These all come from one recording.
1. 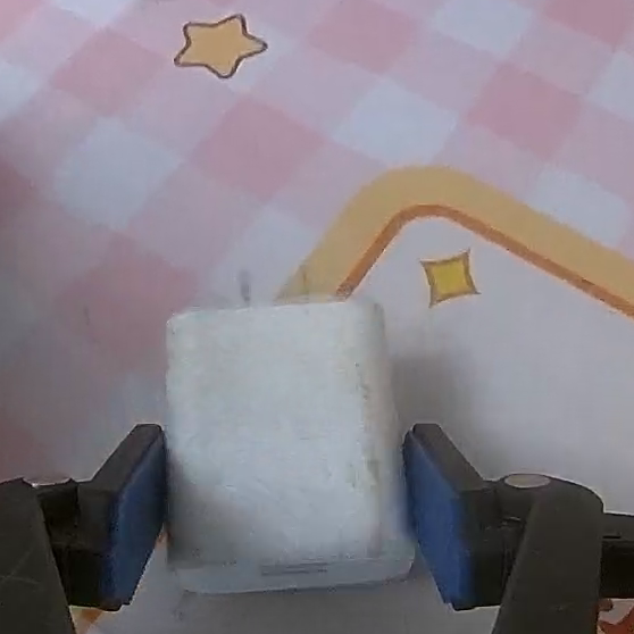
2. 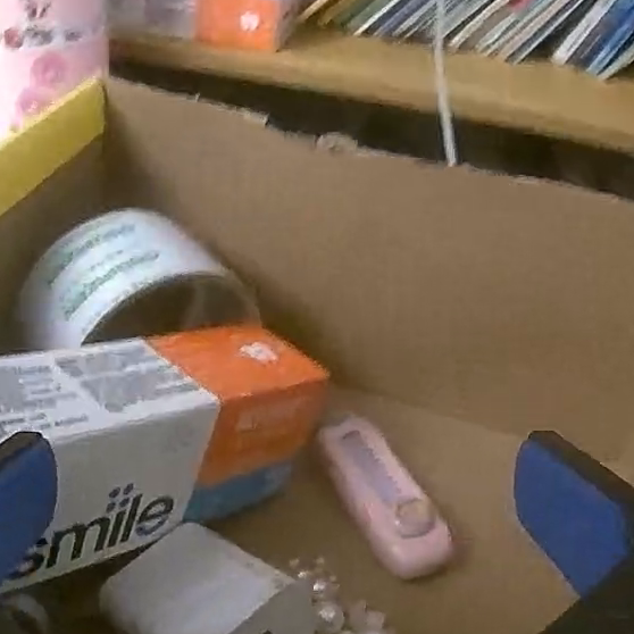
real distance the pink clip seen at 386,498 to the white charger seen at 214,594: 84 mm
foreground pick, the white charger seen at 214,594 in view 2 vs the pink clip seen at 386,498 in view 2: The white charger
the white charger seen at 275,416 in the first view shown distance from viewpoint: 132 mm
